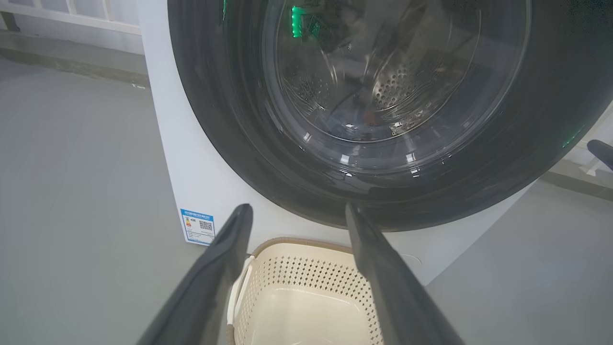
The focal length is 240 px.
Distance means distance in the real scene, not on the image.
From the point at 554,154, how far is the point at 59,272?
82.3 centimetres

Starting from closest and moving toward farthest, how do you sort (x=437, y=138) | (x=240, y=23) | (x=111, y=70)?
1. (x=240, y=23)
2. (x=437, y=138)
3. (x=111, y=70)

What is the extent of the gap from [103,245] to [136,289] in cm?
14.0

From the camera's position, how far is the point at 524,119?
0.257 metres

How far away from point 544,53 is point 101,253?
0.778m

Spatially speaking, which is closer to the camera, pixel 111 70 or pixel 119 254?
pixel 119 254

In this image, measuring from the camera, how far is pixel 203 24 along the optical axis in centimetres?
23.2

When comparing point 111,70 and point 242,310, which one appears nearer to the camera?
point 242,310

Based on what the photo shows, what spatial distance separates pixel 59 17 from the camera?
36.77 inches

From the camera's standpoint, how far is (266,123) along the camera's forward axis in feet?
1.022

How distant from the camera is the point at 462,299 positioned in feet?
1.786

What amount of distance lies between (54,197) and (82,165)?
0.125m

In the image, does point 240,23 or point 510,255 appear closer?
point 240,23

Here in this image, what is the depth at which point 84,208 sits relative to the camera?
54.8 cm

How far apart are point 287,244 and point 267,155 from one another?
20.1 centimetres

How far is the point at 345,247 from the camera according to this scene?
0.448 meters

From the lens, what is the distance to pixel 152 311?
413 mm

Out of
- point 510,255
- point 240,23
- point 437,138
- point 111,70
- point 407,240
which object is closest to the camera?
point 240,23

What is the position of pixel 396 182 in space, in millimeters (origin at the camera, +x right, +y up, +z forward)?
(134, -22, 345)

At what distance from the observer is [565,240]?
0.801m

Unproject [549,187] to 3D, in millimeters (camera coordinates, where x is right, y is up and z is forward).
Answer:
(1188, -93, 1099)

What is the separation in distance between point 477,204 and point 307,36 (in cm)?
31.4

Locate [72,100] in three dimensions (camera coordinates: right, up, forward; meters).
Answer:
(-0.894, 0.260, 0.854)
